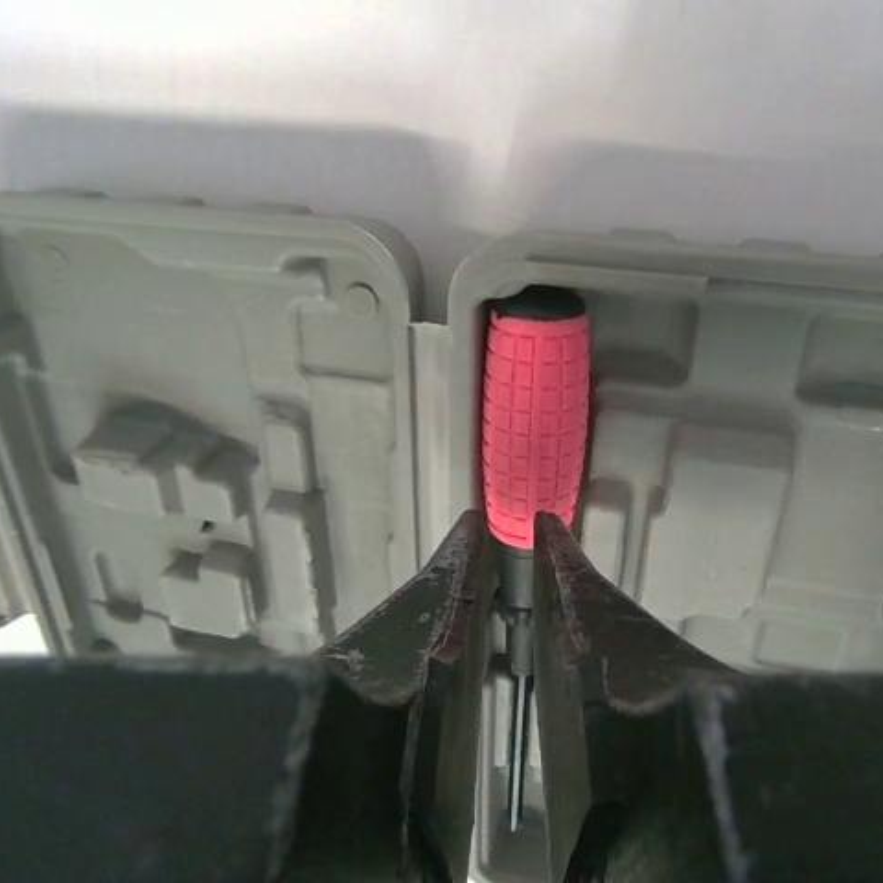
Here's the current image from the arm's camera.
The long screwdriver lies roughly 0.04 metres from the fingertips.
